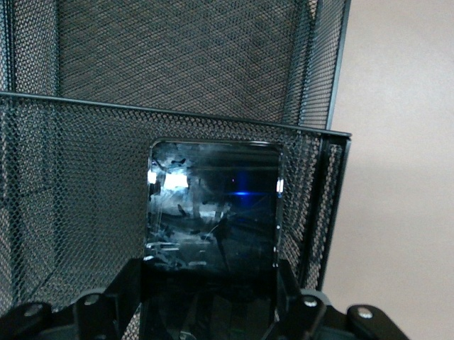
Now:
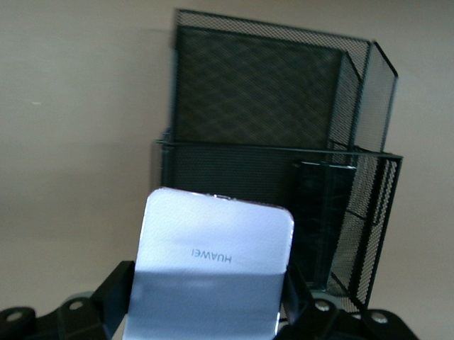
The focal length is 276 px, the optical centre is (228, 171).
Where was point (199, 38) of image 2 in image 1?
out of view
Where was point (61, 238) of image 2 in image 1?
out of view
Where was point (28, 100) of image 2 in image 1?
out of view
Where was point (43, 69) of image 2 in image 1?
out of view
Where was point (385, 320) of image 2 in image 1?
on the gripper
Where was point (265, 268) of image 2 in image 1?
moved
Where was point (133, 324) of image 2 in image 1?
moved
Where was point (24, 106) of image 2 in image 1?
out of view
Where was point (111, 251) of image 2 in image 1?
out of view
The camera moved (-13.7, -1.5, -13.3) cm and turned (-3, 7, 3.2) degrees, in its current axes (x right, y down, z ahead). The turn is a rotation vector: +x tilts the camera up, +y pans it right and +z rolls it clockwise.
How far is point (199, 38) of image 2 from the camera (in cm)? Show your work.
Match in image 1: out of view, so can't triangulate
Depth ≈ 36.2 cm
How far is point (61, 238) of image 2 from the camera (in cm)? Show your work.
Match in image 1: out of view, so can't triangulate
Depth ≈ 39.3 cm
